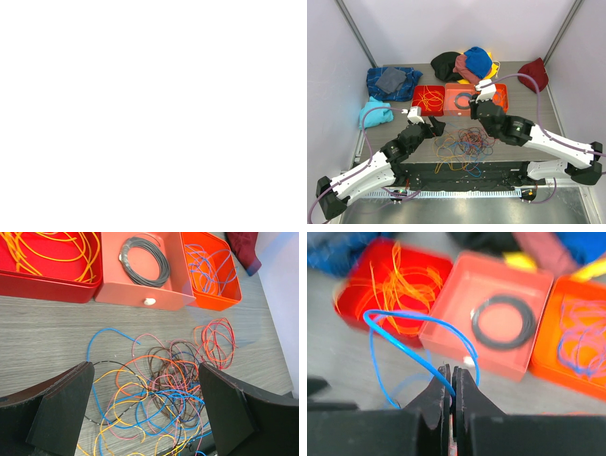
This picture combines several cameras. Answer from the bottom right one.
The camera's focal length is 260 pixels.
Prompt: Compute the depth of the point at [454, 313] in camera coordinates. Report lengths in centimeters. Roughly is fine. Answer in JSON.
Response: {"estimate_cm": 52}

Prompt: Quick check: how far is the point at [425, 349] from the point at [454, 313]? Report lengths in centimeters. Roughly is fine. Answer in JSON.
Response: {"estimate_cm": 9}

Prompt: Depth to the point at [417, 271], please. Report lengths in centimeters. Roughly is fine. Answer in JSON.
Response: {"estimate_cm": 57}

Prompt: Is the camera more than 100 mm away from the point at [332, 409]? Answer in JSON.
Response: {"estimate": true}

